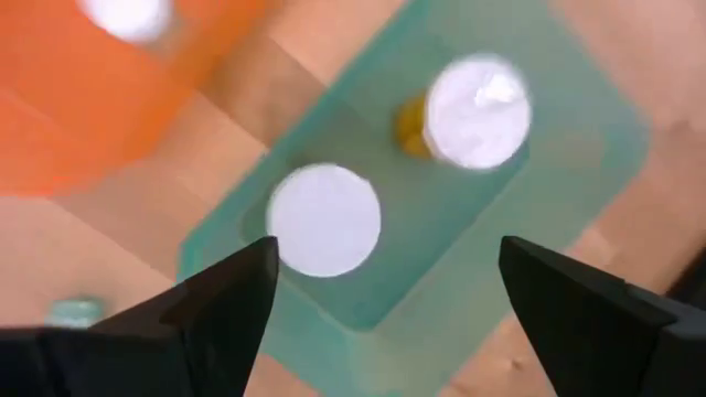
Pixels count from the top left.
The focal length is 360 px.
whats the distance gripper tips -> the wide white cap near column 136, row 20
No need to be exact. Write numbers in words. Twelve centimetres
